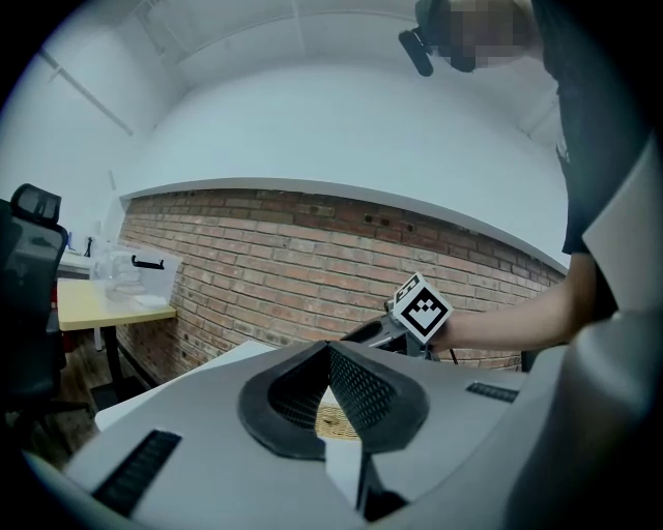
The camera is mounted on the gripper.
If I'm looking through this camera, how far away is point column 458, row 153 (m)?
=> 0.543 metres
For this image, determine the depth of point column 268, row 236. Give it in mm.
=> 682 millimetres
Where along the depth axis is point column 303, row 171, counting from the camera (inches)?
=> 22.1 inches
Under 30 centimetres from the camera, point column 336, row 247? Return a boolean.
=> false
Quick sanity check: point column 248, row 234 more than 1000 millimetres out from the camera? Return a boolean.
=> false
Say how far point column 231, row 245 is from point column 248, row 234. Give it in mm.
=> 104 millimetres
